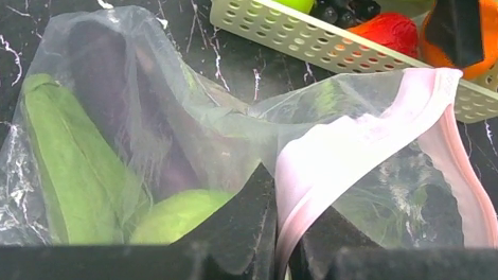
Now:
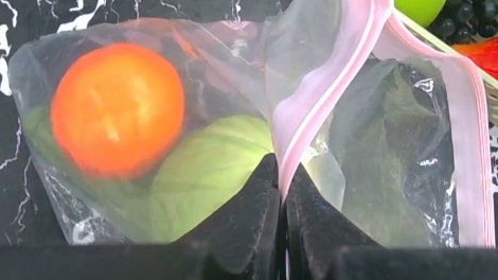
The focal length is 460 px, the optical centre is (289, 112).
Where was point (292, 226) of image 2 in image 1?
on the gripper
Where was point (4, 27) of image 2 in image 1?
out of view
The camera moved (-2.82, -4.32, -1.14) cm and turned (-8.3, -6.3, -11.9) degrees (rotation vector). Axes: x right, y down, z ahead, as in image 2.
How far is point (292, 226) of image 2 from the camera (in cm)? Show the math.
In image 1: it moves with the camera, so can't triangulate
Depth ≈ 9.3 cm
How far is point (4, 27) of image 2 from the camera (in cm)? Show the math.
In image 1: out of view, so can't triangulate
Depth ≈ 33.8 cm
